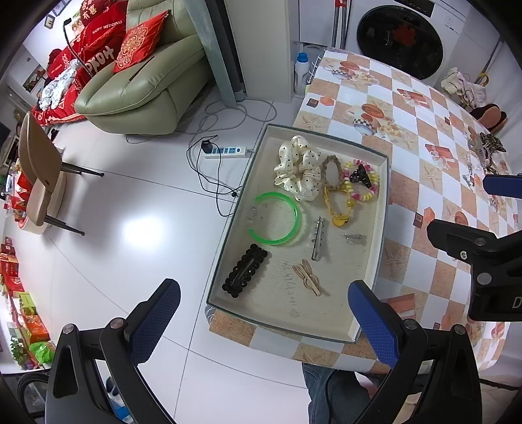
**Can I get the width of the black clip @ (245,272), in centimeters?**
About 3 centimeters, judging by the image.

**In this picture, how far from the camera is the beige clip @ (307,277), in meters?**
Roughly 0.27 meters from the viewpoint.

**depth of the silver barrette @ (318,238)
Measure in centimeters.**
Looks like 27 centimeters.

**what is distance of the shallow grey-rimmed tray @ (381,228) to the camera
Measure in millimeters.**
It's roughly 255 millimeters from the lens.

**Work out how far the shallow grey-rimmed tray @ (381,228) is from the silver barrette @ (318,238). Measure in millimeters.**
~96 millimeters

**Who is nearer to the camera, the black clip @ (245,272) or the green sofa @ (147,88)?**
Going with the black clip.

